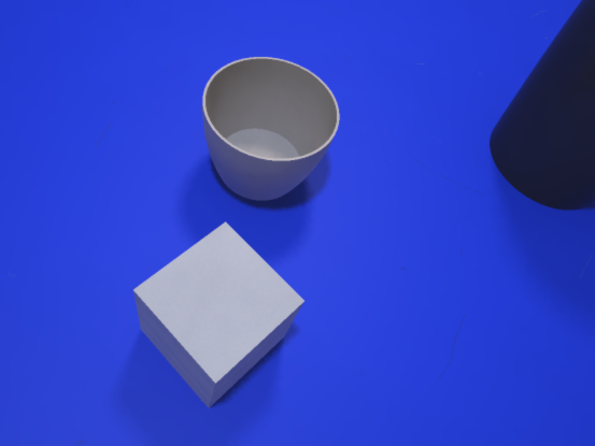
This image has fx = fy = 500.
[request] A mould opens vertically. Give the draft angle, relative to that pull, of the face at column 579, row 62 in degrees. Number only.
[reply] 2
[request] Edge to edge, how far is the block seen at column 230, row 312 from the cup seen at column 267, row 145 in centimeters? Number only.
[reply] 3.3
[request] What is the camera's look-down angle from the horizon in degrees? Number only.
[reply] 57
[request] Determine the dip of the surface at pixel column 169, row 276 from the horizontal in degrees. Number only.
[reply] 0
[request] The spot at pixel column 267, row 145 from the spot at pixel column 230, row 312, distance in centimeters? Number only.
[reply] 12.0
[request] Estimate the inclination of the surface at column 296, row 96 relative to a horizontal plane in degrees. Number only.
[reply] 81
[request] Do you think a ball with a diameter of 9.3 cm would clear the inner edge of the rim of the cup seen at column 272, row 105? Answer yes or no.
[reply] no
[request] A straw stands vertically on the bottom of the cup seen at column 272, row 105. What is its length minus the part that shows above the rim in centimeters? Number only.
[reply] 4.3
